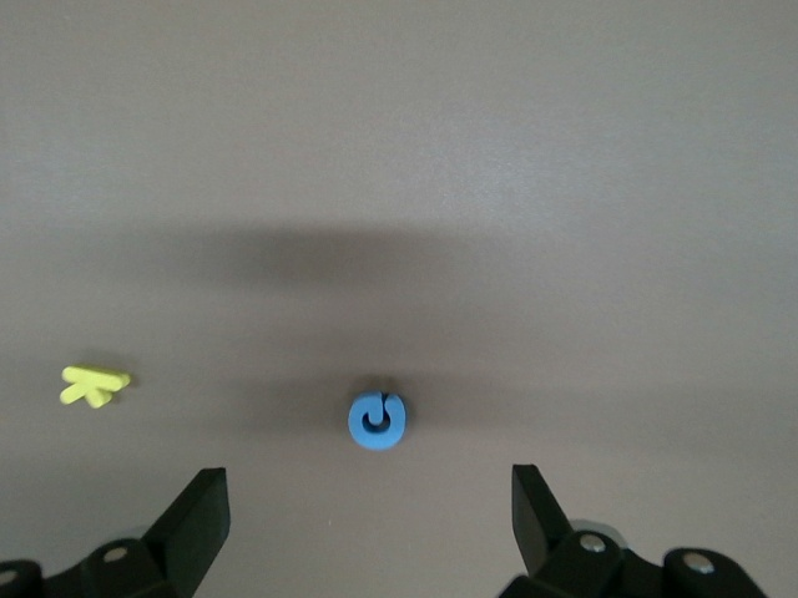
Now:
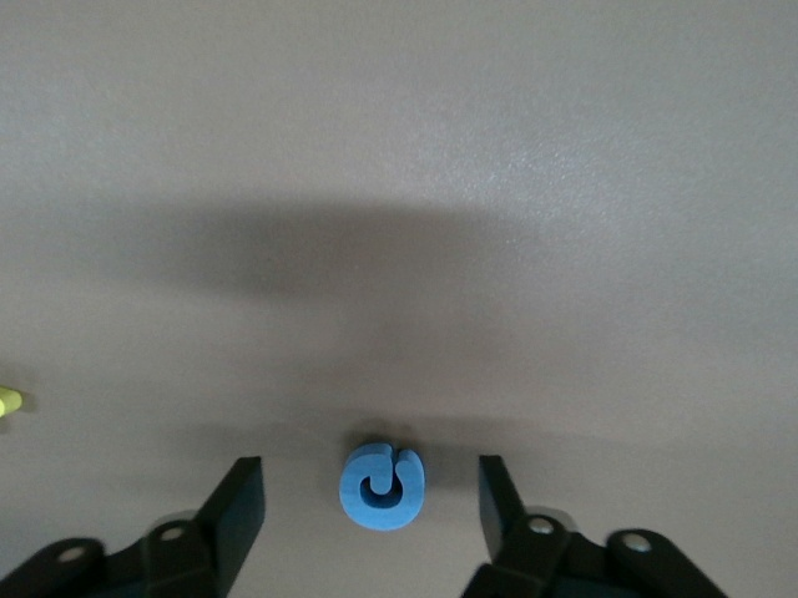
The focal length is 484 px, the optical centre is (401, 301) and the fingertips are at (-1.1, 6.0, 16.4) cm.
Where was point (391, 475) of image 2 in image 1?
[382, 411]
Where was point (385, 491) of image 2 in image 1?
[379, 422]
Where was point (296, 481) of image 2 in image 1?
[315, 415]
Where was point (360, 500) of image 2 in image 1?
[362, 429]
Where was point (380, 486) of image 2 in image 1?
[375, 419]
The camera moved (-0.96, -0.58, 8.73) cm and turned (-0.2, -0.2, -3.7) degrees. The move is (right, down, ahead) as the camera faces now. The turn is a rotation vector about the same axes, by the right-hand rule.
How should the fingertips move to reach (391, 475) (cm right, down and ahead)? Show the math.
Match in image 1: (382, 411)
Lens distortion: small
Without the rotation = (382, 411) rotated by (0.2, 0.2, 3.7) degrees = (377, 408)
Shift in y = 408 − 475 = -67 px
Pixels from centre = 408 − 301 = 107 px
Depth = (focal length × move down − pixels from centre × move ahead) ÷ shift = (484 × (-0.58) − 107 × 8.73) ÷ (-67) = (-280.72 − 934.11) ÷ (-67) = -1214.83 ÷ (-67) = 18.1 cm
Right of the camera = (x − centre x) × depth ÷ focal length = (391 − 401) × 18.1 ÷ 484 = -0.4 cm
Down from the camera = (y − centre y) × depth ÷ focal length = (475 − 301) × 18.1 ÷ 484 = 6.5 cm
From the fingertips = (right, down, depth) − fingertips = (-0.4, 6.5, 18.1) − (-1.1, 6.0, 16.4) = (0.7, 0.5, 1.7) cm
Between the fingers? no
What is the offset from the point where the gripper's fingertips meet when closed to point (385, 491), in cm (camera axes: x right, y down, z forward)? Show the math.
Match in image 1: (379, 422)
Lens distortion: small
Without the rotation = (379, 422) rotated by (0.2, 0.2, 3.7) degrees = (373, 419)
Shift in y = 419 − 491 = -72 px
Pixels from centre = 419 − 301 = 118 px
Depth = (focal length × move down − pixels from centre × move ahead) ÷ shift = (484 × (-0.58) − 118 × 8.73) ÷ (-72) = (-280.72 − 1030.14) ÷ (-72) = -1310.86 ÷ (-72) = 18.2 cm
Right of the camera = (x − centre x) × depth ÷ focal length = (385 − 401) × 18.2 ÷ 484 = -0.6 cm
Down from the camera = (y − centre y) × depth ÷ focal length = (491 − 301) × 18.2 ÷ 484 = 7.1 cm
From the fingertips = (right, down, depth) − fingertips = (-0.6, 7.1, 18.2) − (-1.1, 6.0, 16.4) = (0.5, 1.1, 1.8) cm
Between the fingers? no
